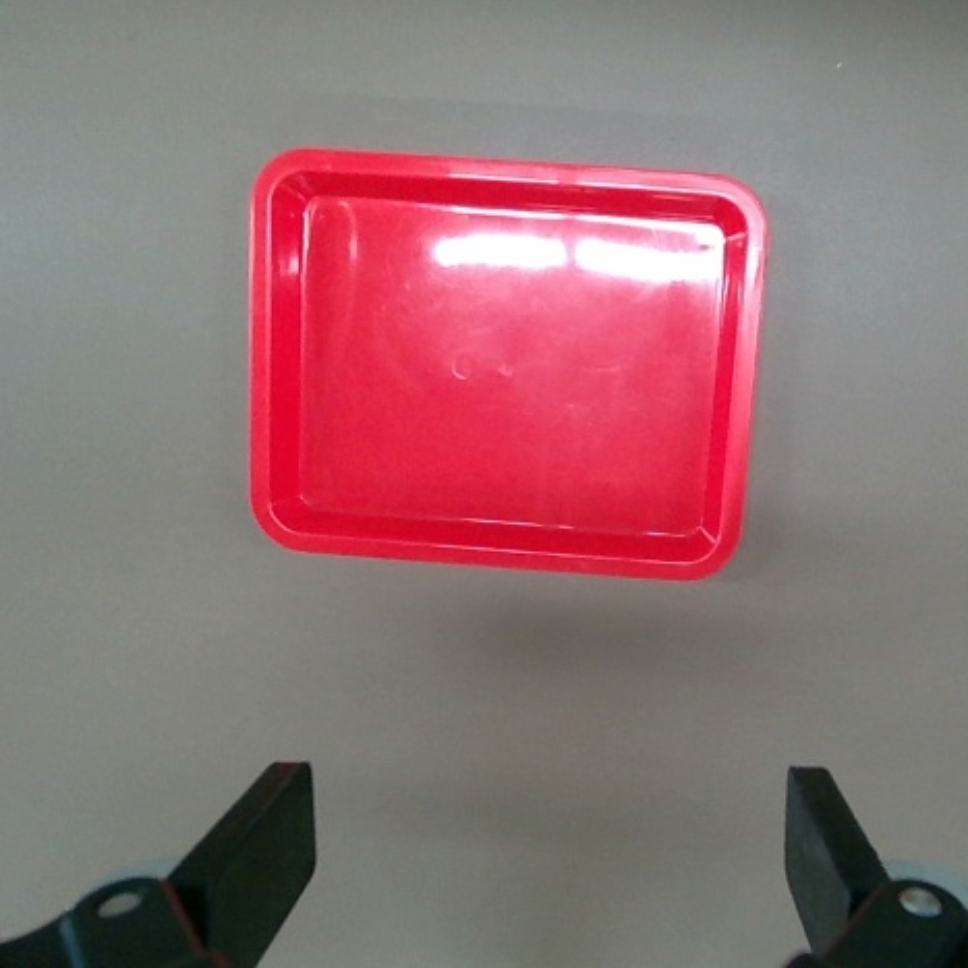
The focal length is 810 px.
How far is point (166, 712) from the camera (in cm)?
59.8
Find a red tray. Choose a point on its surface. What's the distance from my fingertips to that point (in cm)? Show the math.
Where the fingertips would meet: pixel (552, 783), depth ≈ 16.4 cm
Red tray: pixel (502, 351), depth ≈ 54.9 cm
Ahead = object depth - fingertip depth = 54.9 - 16.4 = 38.5 cm
Right of the fingertips ≈ -5.8 cm
Down from the fingertips ≈ -15.0 cm
Distance = √(ahead² + right² + down²) = √(38.5² + (-5.8)² + (-15.0)²) = 41.7 cm
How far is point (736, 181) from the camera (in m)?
0.50
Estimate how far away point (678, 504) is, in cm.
56.4
